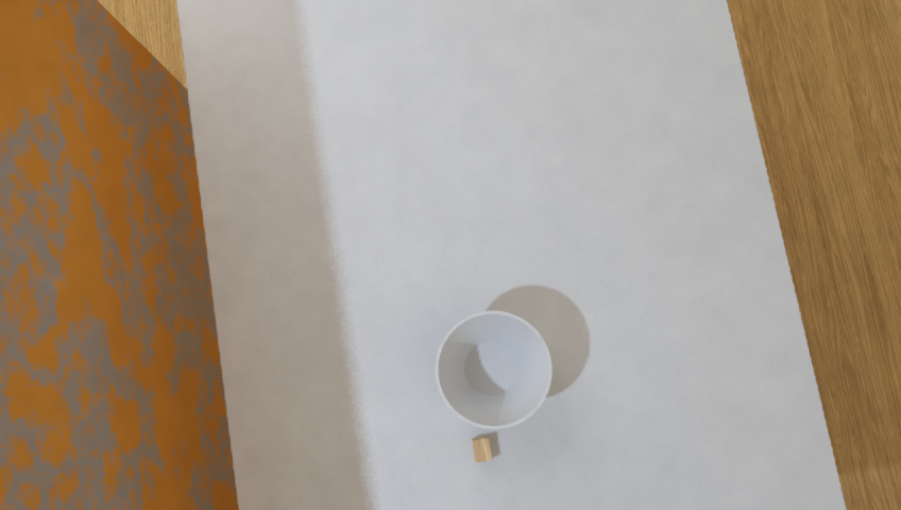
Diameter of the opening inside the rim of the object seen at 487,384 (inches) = 5.7
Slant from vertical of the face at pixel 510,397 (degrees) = 25
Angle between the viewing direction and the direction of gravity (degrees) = 8
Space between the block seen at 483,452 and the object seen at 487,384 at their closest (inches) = 1.7
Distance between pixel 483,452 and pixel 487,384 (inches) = 3.7
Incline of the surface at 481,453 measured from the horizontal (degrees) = 0
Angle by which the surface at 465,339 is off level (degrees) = 66
